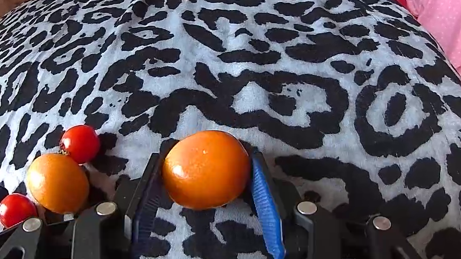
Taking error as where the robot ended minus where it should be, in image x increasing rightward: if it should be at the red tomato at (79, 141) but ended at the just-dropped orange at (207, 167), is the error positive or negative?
positive
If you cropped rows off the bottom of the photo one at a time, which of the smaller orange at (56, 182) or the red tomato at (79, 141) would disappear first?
the smaller orange
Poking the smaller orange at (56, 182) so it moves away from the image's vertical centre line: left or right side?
right
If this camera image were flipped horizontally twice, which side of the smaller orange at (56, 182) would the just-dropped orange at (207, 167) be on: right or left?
right
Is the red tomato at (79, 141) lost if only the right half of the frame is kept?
yes
